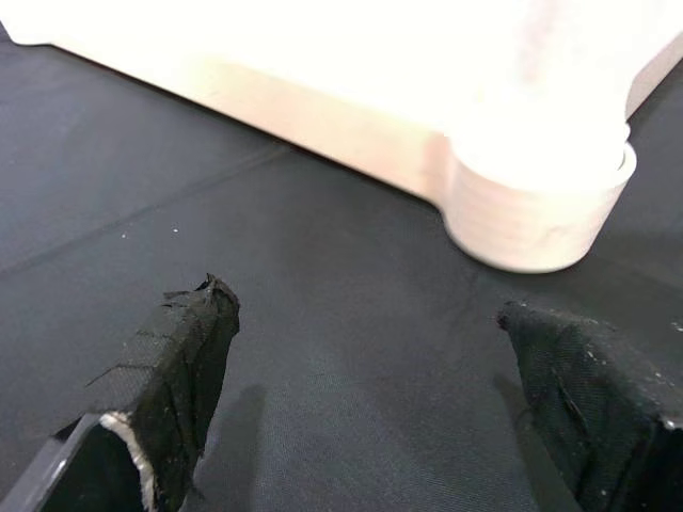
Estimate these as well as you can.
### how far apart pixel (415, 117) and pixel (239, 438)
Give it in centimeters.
13.8

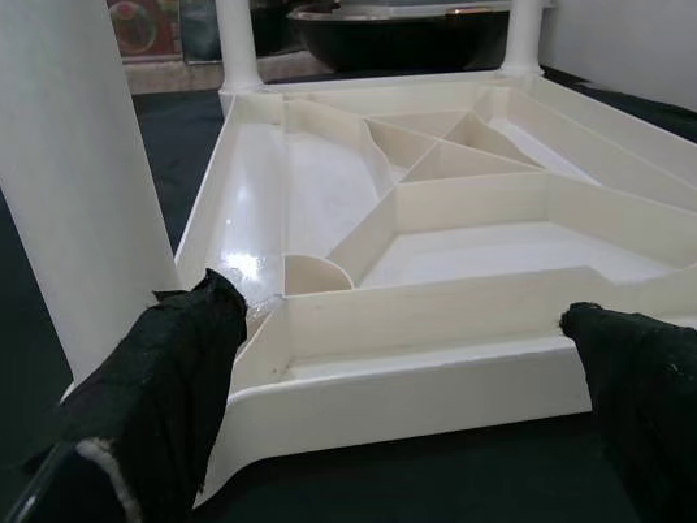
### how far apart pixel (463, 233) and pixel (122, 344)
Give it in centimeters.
25.9

